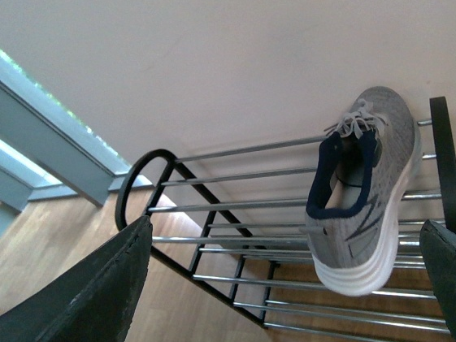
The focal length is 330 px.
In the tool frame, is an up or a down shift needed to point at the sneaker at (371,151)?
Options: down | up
down
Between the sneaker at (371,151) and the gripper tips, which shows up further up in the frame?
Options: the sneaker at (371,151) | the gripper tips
the sneaker at (371,151)
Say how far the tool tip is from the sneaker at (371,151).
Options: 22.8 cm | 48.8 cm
22.8 cm
